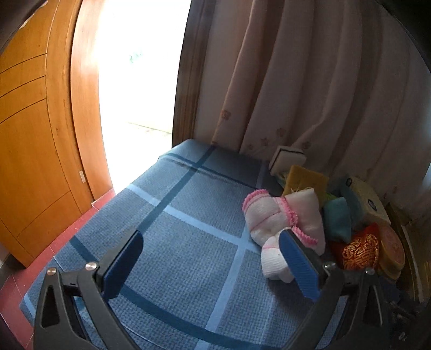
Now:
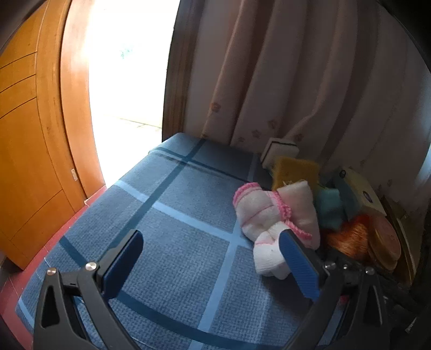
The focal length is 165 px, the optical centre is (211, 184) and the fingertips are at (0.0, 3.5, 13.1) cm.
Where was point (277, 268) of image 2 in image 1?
[283, 271]
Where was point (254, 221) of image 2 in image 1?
[262, 226]
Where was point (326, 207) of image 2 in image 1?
[333, 215]
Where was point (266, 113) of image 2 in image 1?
[275, 121]
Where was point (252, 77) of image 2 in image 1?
[261, 85]
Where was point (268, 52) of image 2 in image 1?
[277, 61]
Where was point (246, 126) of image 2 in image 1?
[255, 134]
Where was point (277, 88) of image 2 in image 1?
[285, 97]
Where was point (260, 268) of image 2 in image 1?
[266, 271]
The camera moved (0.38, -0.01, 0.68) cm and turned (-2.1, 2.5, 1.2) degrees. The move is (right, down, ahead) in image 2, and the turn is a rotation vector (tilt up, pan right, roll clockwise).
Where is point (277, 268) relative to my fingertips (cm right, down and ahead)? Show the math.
Match in image 1: (283, 271)
Lens distortion: too large to triangulate
Depth ≈ 11.4 cm
Right of the camera ≈ 5.4 cm
Down from the camera ≈ 6.8 cm
Offset = (right, down, depth) − fingertips = (5.4, 6.8, 11.4) − (0.0, 3.5, 13.1) = (5.4, 3.3, -1.7) cm
Between the fingers? no
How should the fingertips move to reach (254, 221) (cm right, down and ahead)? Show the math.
Match in image 1: (262, 226)
Lens distortion: small
Without the rotation = (262, 226) rotated by (2.1, -2.5, -1.2) degrees = (255, 218)
Parallax in y = 218 − 221 = -3 px, too small to triangulate
Depth ≈ 15.4 cm
Right of the camera ≈ 4.2 cm
Down from the camera ≈ 3.6 cm
Offset = (right, down, depth) − fingertips = (4.2, 3.6, 15.4) − (0.0, 3.5, 13.1) = (4.2, 0.1, 2.3) cm
Between the fingers? no
